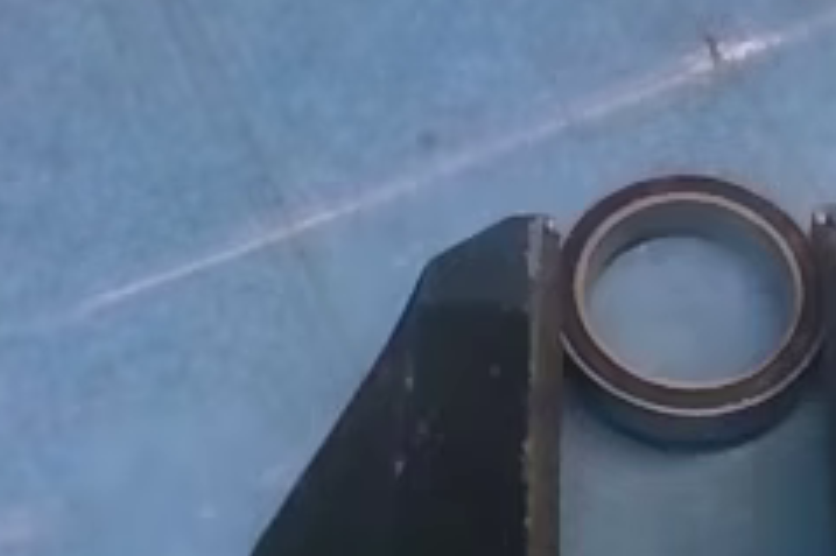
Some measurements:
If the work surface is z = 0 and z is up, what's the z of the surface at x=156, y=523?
0.000 m.
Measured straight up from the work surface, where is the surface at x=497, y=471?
0.027 m.
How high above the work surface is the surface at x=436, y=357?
0.021 m.
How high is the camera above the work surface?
0.095 m.
